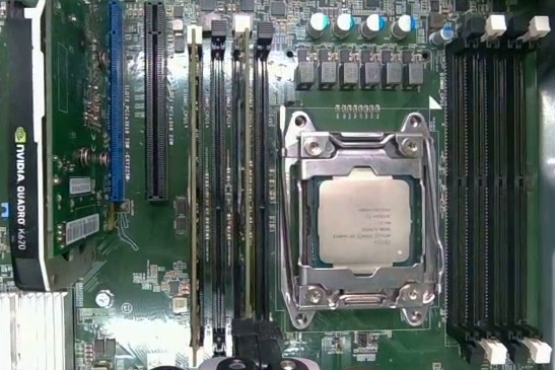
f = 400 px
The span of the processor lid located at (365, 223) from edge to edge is 4.4 centimeters.
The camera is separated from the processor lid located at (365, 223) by 18.5 centimeters.
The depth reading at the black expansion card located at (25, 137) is 11.8 centimeters.
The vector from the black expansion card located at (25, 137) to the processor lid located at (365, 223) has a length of 14.4 centimeters.
